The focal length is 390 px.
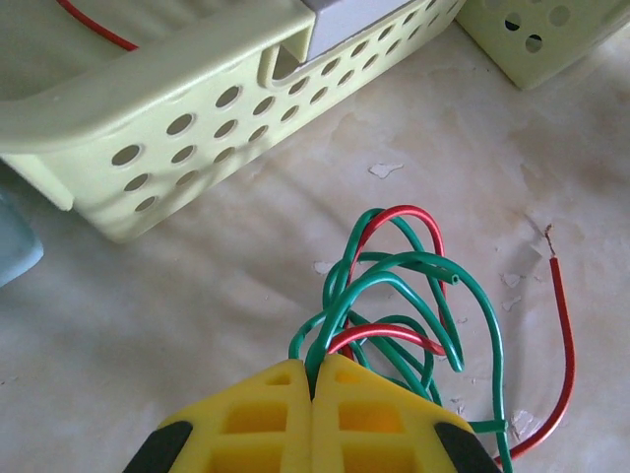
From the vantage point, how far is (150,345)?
12.6 cm

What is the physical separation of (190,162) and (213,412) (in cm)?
7.3

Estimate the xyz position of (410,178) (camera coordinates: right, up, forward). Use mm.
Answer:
(45, 27, 170)

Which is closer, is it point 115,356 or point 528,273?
point 115,356

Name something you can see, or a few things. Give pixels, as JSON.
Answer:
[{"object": "cables", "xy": [406, 210]}]

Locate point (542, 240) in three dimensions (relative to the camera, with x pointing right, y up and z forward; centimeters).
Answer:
(10.6, -0.1, 17.4)

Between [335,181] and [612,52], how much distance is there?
20.8 cm

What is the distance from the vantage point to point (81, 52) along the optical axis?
0.496 ft

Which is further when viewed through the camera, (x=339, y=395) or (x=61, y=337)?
(x=61, y=337)

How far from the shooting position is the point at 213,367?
128 mm

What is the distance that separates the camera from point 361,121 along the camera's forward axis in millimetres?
175

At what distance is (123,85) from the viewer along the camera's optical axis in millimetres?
61

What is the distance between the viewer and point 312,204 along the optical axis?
0.511 feet

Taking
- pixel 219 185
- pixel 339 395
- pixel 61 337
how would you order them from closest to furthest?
1. pixel 339 395
2. pixel 61 337
3. pixel 219 185

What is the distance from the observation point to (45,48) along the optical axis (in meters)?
0.149

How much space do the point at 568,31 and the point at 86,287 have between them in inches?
8.69

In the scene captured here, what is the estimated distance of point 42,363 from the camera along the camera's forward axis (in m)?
0.118

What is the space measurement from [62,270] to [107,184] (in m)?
0.054
